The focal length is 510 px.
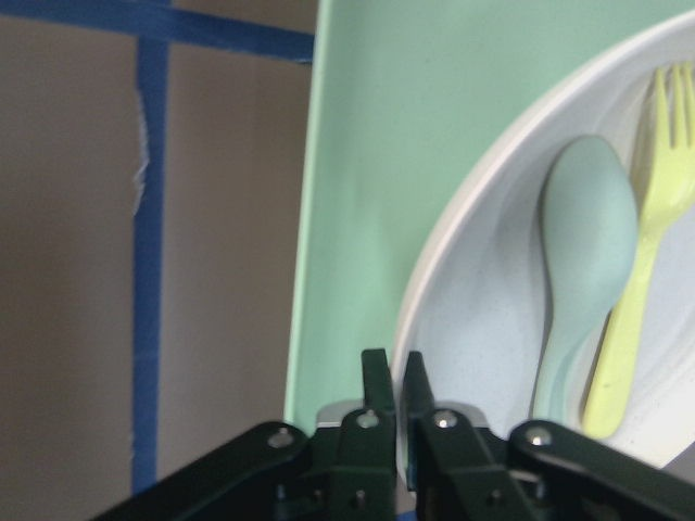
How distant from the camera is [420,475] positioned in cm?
11.5

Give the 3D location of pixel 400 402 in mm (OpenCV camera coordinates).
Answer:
(12, 40, 142)

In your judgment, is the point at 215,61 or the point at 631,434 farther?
the point at 631,434

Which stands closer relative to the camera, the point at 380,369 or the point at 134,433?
the point at 380,369

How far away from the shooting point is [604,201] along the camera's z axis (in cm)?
17.1

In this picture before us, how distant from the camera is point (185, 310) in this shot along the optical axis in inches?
8.50

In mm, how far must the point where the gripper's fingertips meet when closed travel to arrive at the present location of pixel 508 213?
67

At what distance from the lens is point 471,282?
17.2cm

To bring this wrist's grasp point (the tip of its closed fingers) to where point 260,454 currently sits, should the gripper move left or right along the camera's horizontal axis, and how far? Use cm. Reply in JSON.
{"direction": "left", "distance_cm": 3.1}

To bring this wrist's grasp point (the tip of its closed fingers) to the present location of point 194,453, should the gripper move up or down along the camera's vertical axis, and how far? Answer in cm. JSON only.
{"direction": "down", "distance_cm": 5.5}

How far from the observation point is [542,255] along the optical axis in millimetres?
181

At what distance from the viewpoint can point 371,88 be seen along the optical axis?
212 mm

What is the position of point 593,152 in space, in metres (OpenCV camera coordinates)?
(0.078, -0.035, 0.166)

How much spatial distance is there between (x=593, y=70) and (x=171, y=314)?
179 mm

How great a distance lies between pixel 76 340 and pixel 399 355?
5.39 inches

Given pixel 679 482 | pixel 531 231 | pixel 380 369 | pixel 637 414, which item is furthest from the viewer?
pixel 637 414

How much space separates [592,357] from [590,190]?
0.08 meters

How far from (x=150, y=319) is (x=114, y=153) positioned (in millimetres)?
69

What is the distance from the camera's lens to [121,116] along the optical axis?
0.596 ft

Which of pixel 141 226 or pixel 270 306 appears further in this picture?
pixel 270 306

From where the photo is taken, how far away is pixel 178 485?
9.1cm

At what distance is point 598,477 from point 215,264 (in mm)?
164

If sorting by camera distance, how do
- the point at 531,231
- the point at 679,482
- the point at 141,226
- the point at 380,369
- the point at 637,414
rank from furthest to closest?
1. the point at 637,414
2. the point at 141,226
3. the point at 531,231
4. the point at 380,369
5. the point at 679,482

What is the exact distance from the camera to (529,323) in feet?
0.62

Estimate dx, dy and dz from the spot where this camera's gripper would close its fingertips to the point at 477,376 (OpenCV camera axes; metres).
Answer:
(0.034, 0.006, 0.032)

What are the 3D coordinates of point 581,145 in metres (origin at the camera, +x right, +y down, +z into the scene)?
(0.073, -0.037, 0.165)

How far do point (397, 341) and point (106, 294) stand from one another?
0.407ft
